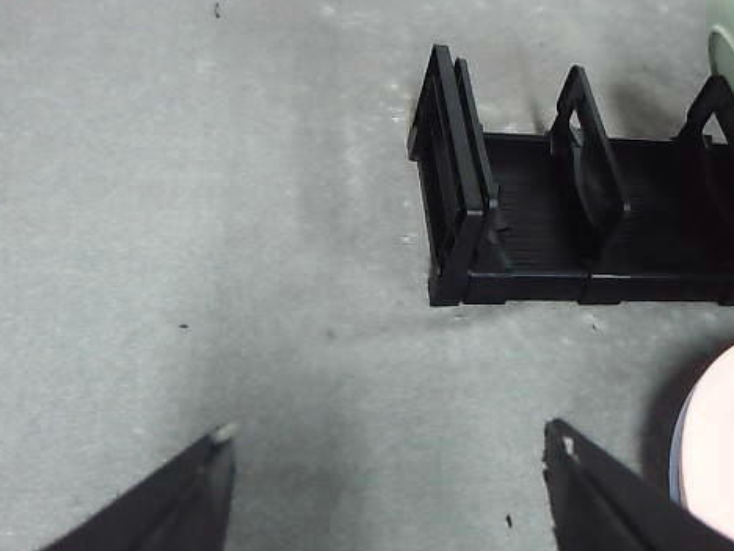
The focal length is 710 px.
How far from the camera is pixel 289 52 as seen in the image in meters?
0.482

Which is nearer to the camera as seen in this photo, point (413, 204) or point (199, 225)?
point (199, 225)

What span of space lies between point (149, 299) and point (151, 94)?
0.485 ft

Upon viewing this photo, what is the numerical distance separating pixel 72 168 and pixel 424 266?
202mm

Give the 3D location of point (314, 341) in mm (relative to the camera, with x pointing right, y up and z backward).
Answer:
(-26, -33, -359)

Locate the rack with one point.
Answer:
[505,197]

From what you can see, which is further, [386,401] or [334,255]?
[334,255]

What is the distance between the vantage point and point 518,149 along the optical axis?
1.433 feet

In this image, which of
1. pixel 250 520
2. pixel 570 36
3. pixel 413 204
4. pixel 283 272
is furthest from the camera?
pixel 570 36

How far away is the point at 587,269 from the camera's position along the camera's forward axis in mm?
380

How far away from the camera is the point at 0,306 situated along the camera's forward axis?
350mm

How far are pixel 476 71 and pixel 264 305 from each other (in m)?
0.241

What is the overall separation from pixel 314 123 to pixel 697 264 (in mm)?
244

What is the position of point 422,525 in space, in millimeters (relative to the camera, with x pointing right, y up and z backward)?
(25, -110, -315)

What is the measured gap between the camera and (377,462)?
32.8 cm

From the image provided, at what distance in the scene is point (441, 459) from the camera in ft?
1.092

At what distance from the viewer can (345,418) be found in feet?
1.109

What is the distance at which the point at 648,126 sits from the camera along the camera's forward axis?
487 mm
